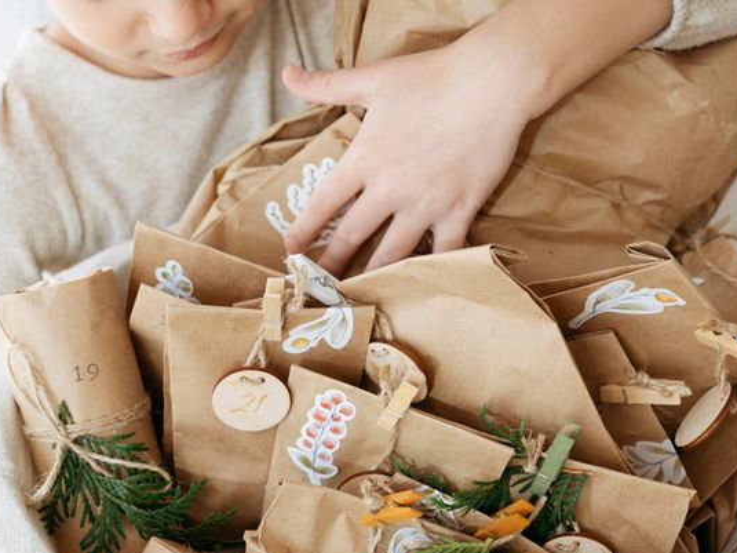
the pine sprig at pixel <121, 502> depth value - 68 centimetres
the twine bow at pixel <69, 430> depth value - 68 centimetres
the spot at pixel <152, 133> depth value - 84 centimetres
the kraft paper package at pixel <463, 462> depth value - 66 centimetres
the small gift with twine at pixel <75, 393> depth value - 68 centimetres
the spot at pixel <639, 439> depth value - 68 centimetres
